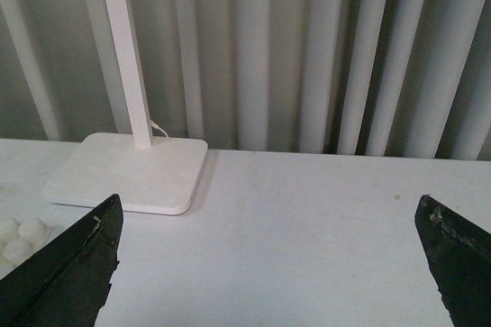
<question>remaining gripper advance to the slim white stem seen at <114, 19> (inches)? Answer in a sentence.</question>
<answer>The along-axis distance from the fingertips to the slim white stem seen at <114, 19> works out to 14.6 inches.</answer>
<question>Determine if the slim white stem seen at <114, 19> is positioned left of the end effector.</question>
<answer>Yes</answer>
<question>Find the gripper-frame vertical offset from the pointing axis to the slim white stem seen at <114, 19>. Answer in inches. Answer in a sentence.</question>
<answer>The gripper's vertical error to the slim white stem seen at <114, 19>, expressed in its own frame, is 1.6 inches down.</answer>
